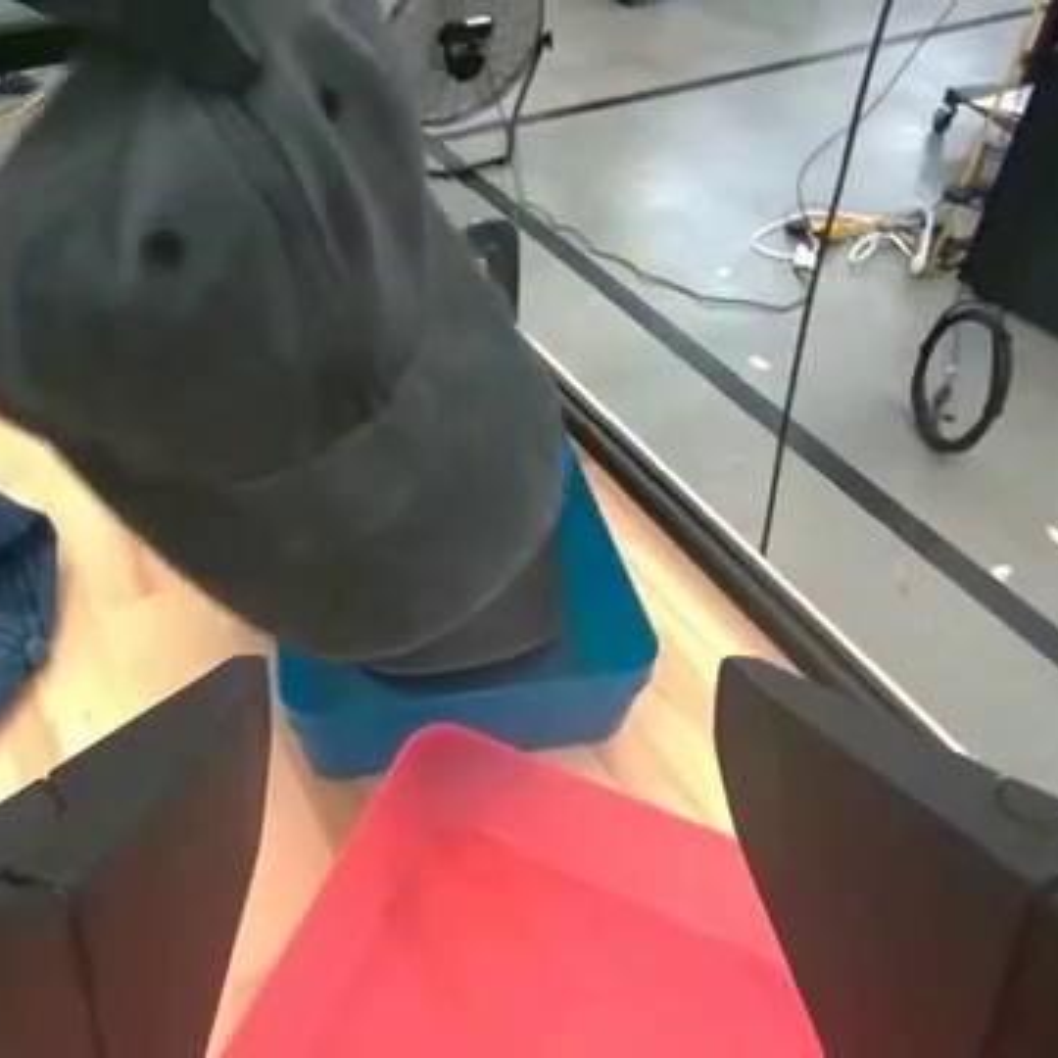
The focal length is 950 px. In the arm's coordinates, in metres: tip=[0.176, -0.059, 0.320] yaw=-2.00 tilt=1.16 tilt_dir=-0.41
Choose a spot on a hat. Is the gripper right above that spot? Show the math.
Hat: at (251, 365)
Spot straight below the gripper: below the picture
Offset right in the picture: about -0.053 m
Offset up in the picture: about 0.136 m
Picture right, in the arm's axes = (cos(yaw), sin(yaw)) = (cos(-2.00), sin(-2.00)) = (-0.416, -0.909)
Picture up, in the arm's axes = (-sin(yaw), cos(yaw)) = (0.909, -0.416)
Move = offset right * picture right + offset up * picture up = -0.053 * (-0.416, -0.909) + 0.136 * (0.909, -0.416) = (0.146, -0.008) m
Target = tip + move = (0.176, -0.059) + (0.146, -0.008) = (0.322, -0.067) m
Distance to move = sqrt(0.146^2 + (-0.008)^2) = 0.146 m
Lined up (within 0.02 m)? 0.146 >= 0.02, so no
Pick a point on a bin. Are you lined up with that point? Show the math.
Bin: at (495, 692)
Spot straight below the gripper: below the picture
Offset right in the picture: about 0.019 m
Offset up in the picture: about 0.204 m
Picture right, in the arm's axes = (cos(yaw), sin(yaw)) = (cos(-2.00), sin(-2.00)) = (-0.416, -0.909)
Picture up, in the arm's axes = (-sin(yaw), cos(yaw)) = (0.909, -0.416)
Move = offset right * picture right + offset up * picture up = 0.019 * (-0.416, -0.909) + 0.204 * (0.909, -0.416) = (0.178, -0.102) m
Target = tip + move = (0.176, -0.059) + (0.178, -0.102) = (0.354, -0.161) m
Distance to move = sqrt(0.178^2 + (-0.102)^2) = 0.205 m
Lined up (within 0.02 m)? 0.205 >= 0.02, so no
